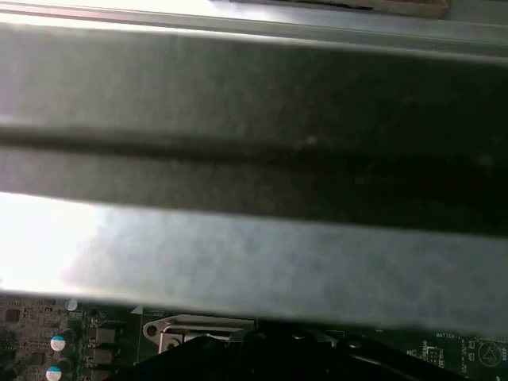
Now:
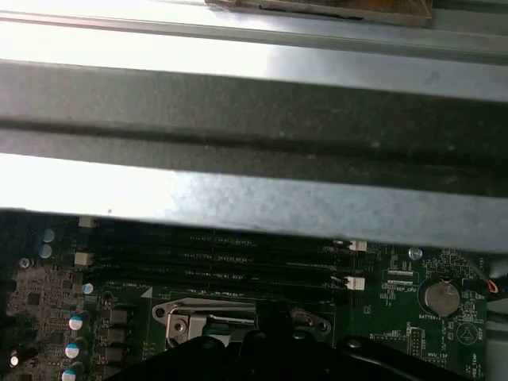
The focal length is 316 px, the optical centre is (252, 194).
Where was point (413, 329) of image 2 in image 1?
[430, 349]
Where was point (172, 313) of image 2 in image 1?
[165, 332]
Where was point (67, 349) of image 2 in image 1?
[49, 373]
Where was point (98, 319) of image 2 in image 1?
[83, 338]
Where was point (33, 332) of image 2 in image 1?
[12, 353]
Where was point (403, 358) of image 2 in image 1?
on the gripper
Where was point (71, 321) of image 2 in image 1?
[53, 341]
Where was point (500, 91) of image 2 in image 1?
out of view
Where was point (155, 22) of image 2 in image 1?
[148, 13]
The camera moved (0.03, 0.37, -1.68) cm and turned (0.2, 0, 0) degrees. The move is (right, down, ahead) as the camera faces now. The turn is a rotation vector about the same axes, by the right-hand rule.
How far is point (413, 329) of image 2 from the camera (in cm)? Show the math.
In image 1: (430, 349)
Lens distortion: small
Without the rotation = (430, 349) rotated by (-0.2, 0, 0) degrees = (430, 350)
Disparity in y = 350 − 329 = 21 px
Pixels from centre = 350 − 194 = 156 px
Depth = (focal length × move down − pixels from centre × move ahead) / disparity = (316 × 0.37 − 156 × (-1.68)) / 21 = (116.92 − (-262.08)) / 21 = 379 / 21 = 18.0 cm
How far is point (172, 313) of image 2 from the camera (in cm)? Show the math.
In image 1: (165, 332)
Lens distortion: small
Without the rotation = (165, 332) rotated by (-0.2, 0, 0) degrees = (165, 333)
Disparity in y = 333 − 313 = 20 px
Pixels from centre = 333 − 194 = 139 px
Depth = (focal length × move down − pixels from centre × move ahead) / disparity = (316 × 0.37 − 139 × (-1.68)) / 20 = (116.92 − (-233.52)) / 20 = 350.44 / 20 = 17.5 cm
